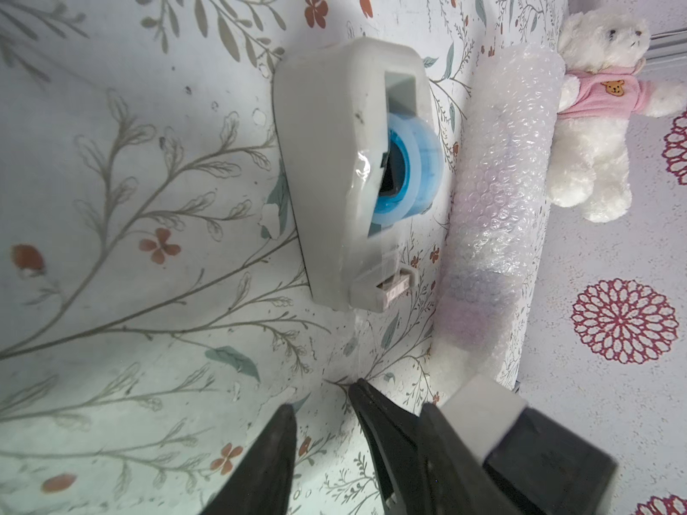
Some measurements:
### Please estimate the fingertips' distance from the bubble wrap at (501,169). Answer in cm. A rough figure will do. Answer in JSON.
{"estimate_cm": 22}

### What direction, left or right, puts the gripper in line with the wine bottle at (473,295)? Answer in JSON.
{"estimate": "right"}

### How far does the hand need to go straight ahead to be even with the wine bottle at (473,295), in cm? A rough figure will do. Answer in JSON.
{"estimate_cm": 15}

